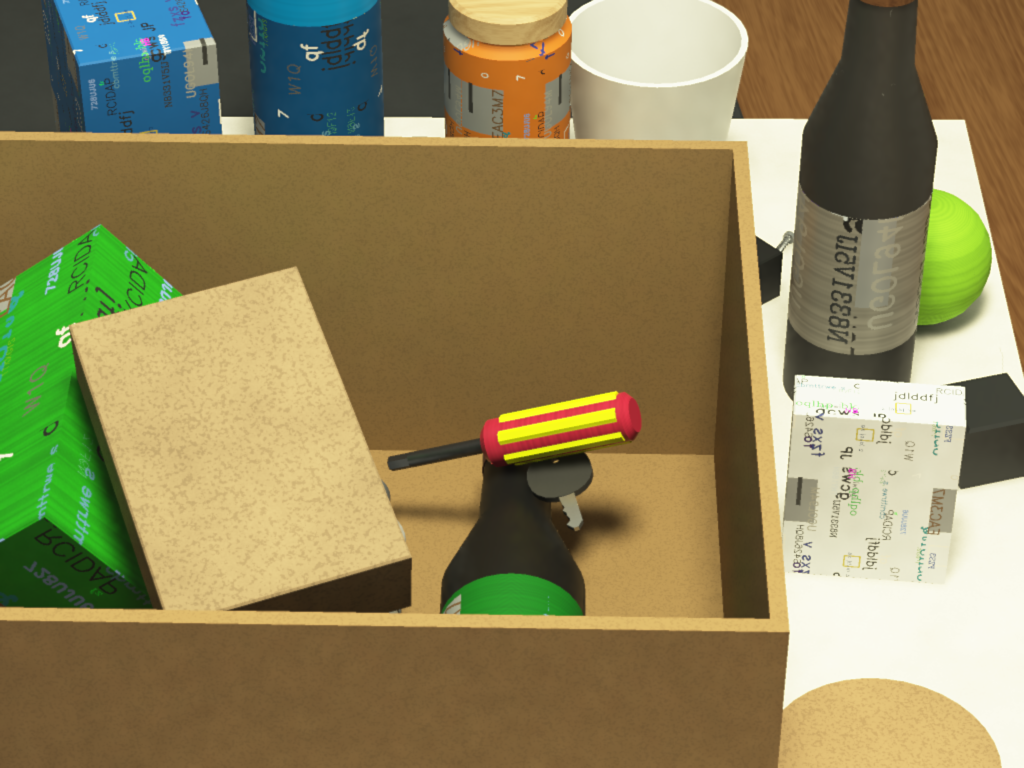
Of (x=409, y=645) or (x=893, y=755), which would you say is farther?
(x=893, y=755)

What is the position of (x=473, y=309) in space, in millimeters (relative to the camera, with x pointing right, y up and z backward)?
(-17, 33, -1223)

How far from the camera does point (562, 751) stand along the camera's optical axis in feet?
3.202

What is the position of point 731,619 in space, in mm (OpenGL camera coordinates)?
(74, -80, -943)

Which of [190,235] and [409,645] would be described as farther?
[190,235]

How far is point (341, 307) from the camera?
48.19 inches

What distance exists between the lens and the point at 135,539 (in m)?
1.017

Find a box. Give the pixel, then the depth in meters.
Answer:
[872, 478], 1.175 meters

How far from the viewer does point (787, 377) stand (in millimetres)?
1307

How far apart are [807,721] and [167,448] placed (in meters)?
0.296

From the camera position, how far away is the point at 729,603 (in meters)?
1.151

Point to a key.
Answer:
(562, 483)

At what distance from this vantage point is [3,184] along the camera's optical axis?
1.187 metres

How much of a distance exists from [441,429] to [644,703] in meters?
0.328

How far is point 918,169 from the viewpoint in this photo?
1216mm

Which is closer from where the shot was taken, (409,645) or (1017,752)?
(409,645)

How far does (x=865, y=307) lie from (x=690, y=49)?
0.705 feet

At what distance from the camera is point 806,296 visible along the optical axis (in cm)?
126.6

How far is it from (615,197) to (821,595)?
0.194 metres
